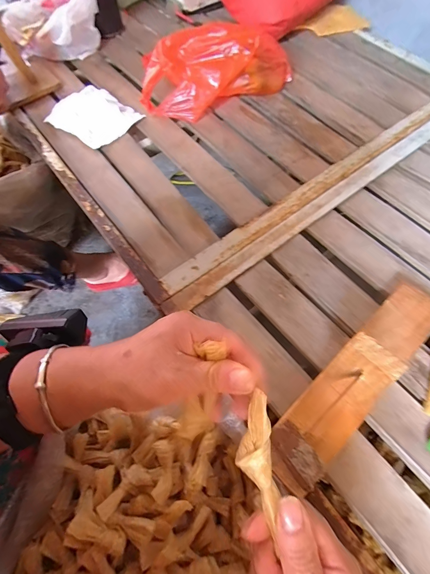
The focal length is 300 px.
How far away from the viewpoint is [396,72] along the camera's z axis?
0.629 m

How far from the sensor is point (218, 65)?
1.767ft

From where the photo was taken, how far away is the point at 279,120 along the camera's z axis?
577mm

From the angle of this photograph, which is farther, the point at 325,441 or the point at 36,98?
the point at 36,98

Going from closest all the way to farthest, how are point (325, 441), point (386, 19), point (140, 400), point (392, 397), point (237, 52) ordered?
point (140, 400) → point (325, 441) → point (392, 397) → point (237, 52) → point (386, 19)

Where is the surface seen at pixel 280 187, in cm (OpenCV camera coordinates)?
(11.2, -17.1, 51.1)

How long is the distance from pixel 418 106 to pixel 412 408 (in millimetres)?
576

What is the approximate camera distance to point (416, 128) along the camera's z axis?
0.557 metres

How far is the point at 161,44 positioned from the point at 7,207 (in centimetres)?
44.1

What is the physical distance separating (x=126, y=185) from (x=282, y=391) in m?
0.409

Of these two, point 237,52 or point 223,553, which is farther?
point 237,52

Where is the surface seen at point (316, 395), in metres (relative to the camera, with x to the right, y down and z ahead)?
(0.110, 0.117, 0.323)

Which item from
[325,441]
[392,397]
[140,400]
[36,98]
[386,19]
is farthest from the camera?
[386,19]

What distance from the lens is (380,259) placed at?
42.9 centimetres

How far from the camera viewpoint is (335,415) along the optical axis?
1.025 feet

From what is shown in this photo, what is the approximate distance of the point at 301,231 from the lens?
0.459m

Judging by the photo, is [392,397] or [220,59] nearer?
[392,397]

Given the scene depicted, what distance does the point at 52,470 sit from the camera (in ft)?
1.016

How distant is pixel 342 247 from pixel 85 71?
686mm

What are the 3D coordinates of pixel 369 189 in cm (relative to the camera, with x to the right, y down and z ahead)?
(25.5, -16.1, 49.3)

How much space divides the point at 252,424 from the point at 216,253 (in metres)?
0.286

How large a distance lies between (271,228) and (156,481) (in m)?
0.360

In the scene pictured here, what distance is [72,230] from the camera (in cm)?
82.7
